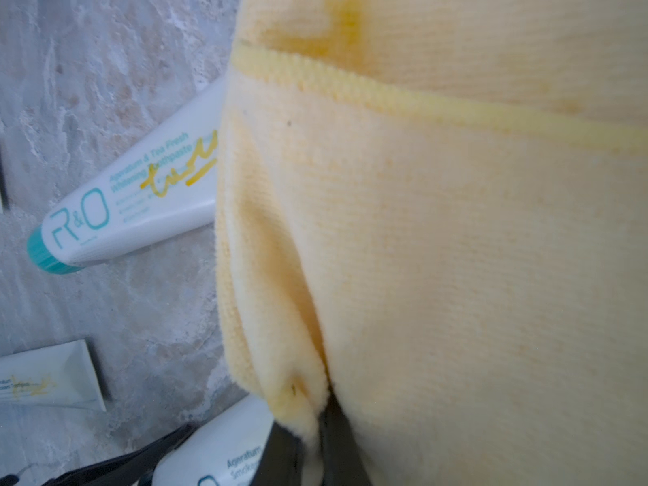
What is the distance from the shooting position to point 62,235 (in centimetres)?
11.9

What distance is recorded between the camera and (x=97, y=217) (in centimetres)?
11.3

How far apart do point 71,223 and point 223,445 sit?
4.38 inches

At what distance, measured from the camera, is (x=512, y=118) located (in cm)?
6.1

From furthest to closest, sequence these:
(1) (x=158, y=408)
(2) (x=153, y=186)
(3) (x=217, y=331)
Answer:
1. (1) (x=158, y=408)
2. (3) (x=217, y=331)
3. (2) (x=153, y=186)

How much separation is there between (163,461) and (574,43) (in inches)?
8.01

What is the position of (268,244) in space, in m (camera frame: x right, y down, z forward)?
(-0.015, 0.000, 0.072)

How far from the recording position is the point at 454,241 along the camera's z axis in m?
0.066

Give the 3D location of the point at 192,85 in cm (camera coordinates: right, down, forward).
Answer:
(-5.6, -6.3, 11.5)

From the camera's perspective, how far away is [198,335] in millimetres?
142

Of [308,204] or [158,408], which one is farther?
[158,408]

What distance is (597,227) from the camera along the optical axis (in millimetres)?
63

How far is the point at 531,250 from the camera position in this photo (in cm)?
6.5

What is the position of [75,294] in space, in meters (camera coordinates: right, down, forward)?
(-0.167, 0.032, 0.179)

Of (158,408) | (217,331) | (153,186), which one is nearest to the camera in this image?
(153,186)

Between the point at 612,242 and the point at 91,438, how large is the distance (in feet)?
1.056

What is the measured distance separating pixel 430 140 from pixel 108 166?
0.125m

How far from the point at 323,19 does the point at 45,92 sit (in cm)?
18.7

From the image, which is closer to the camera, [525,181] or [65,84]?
[525,181]

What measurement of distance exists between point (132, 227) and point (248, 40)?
0.290ft

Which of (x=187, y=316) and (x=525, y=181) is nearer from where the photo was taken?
(x=525, y=181)

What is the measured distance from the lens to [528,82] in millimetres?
61

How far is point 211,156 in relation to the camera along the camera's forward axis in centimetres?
9.9
